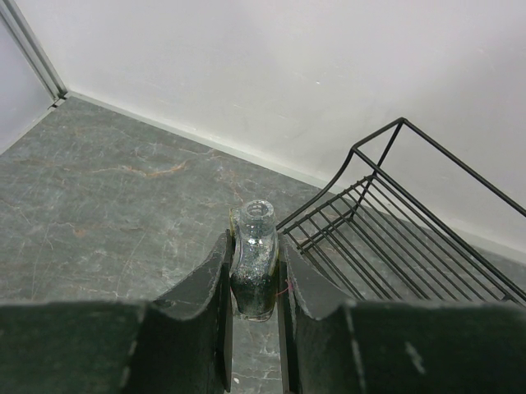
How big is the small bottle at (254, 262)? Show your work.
Physical size ≈ 4.6 cm
Endpoints: (254, 201), (255, 320)
Apparent size = √((255 - 254)² + (320 - 201)²) = 119 px
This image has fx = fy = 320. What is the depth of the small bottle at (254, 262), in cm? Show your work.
Distance from the camera = focal length × physical size / apparent size = 320 × 4.6 / 119 = 12.4 cm
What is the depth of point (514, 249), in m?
0.56
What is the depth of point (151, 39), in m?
0.54
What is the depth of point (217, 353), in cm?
8.6
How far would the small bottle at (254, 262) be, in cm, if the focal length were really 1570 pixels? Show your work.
Distance from the camera = focal length × physical size / apparent size = 1570 × 4.6 / 119 = 60.7 cm
